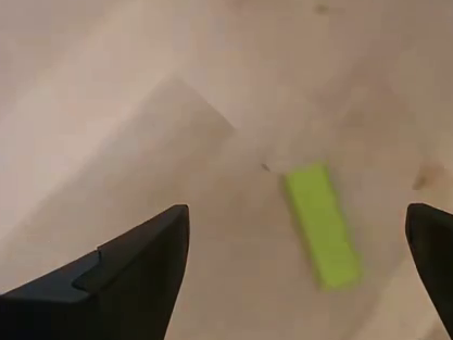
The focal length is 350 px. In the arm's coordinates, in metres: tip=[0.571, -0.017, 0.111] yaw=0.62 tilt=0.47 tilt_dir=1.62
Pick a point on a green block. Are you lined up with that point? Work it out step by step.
Green block: pixel (311, 191)
Where the gripper would land: (234, 202)
Error right in the picture ≈ 0.040 m
Error up in the picture ≈ 0.007 m
Picture right, in the arm's axes = (cos(yaw), sin(yaw)) = (cos(0.62), sin(0.62)) = (0.814, 0.581)
Picture up, in the arm's axes = (-sin(yaw), cos(yaw)) = (-0.581, 0.814)
Move = error right · picture right + error up · picture up = 0.040 · (0.814, 0.581) + 0.007 · (-0.581, 0.814) = (0.028, 0.029) m
New position = tip + move = (0.571, -0.017) + (0.028, 0.029) = (0.599, 0.012) m
Length of the move = √(0.028² + 0.029²) = 0.040 m
Lined up (within 0.02 m)? 0.040 ≥ 0.02, so no
